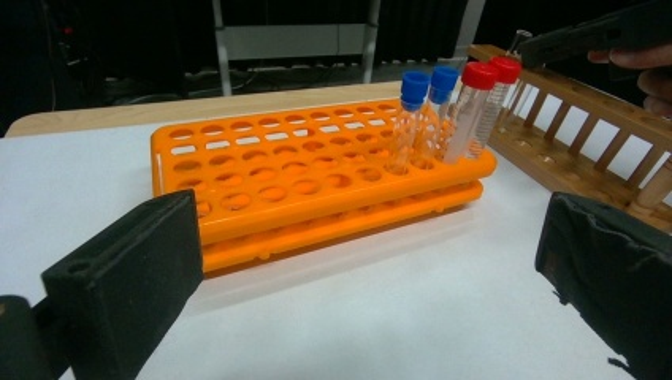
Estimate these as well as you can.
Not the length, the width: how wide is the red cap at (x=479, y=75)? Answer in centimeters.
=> ~1.9 cm
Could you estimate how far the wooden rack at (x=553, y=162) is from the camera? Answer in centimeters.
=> ~33.9 cm
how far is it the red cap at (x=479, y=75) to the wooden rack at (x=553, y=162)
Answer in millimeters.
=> ~188 mm
